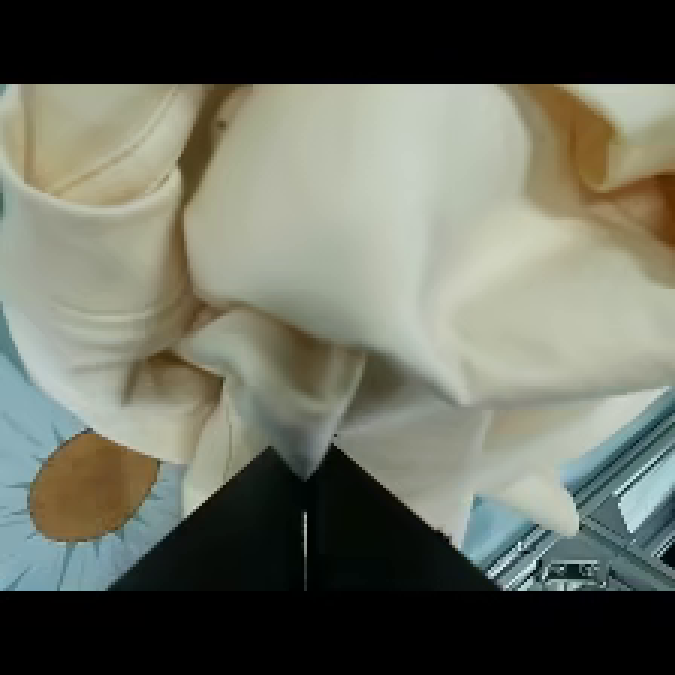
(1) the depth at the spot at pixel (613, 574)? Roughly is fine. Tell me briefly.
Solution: Depth: 41 cm.
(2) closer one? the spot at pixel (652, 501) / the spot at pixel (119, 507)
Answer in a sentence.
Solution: The spot at pixel (119, 507) is closer to the camera.
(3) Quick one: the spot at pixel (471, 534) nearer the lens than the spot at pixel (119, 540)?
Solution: No.
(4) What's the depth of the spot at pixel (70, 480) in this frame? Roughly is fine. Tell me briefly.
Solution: Depth: 20 cm.
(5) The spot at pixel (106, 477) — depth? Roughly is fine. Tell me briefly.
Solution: 21 cm.
